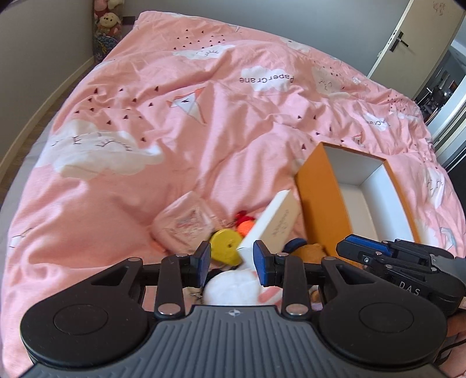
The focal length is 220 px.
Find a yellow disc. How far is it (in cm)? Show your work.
Position in the image: (225, 240)
Endpoints: (225, 263), (226, 228)
Size in pixels = √((226 − 225)² + (263 − 228)²) = 35 px
Real size ≈ 4.8 cm
Depth = focal length × real size / size in pixels = 220 × 4.8 / 35 = 30.2 cm
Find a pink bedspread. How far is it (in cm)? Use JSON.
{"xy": [219, 110], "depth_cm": 45.8}
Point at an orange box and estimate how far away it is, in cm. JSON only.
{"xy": [348, 189], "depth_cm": 47.3}
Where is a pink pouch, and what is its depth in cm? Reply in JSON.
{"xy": [188, 222], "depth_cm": 30.7}
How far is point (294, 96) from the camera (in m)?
0.560
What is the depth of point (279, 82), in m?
0.558
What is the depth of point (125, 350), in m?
0.040
